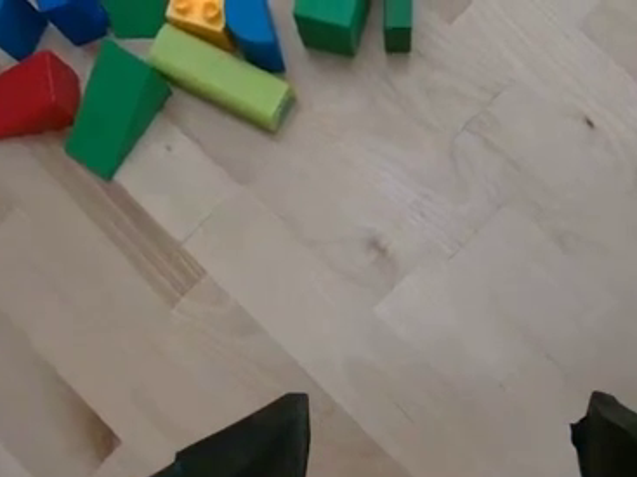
Measured from the gripper's fingertips, the farther of the red block near (28, 101) and the long green block near (231, 84) is the red block.
Best lateral move for the gripper to clear the long blue block near (16, 26): right.
Toward the red block near (28, 101), the long blue block near (16, 26) must move in the image in this vertical direction: down.
